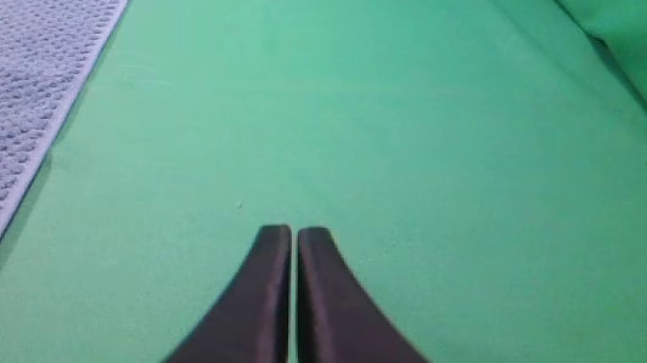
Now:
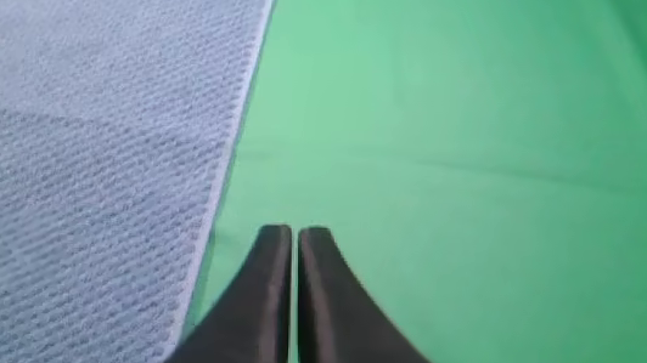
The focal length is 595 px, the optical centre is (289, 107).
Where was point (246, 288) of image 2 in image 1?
on the gripper
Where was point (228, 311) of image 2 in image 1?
on the gripper
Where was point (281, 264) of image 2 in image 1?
on the gripper
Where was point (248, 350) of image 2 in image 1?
on the gripper
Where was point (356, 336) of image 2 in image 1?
on the gripper
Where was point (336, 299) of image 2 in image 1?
on the gripper
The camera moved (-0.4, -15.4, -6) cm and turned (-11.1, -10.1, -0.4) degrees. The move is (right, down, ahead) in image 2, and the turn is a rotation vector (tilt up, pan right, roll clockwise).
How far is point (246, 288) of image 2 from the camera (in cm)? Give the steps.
Match in image 1: it moves with the camera, so can't triangulate
Depth by eye ≈ 9.2 cm
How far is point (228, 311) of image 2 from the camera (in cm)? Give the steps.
Match in image 1: it moves with the camera, so can't triangulate
Depth by eye ≈ 8.5 cm
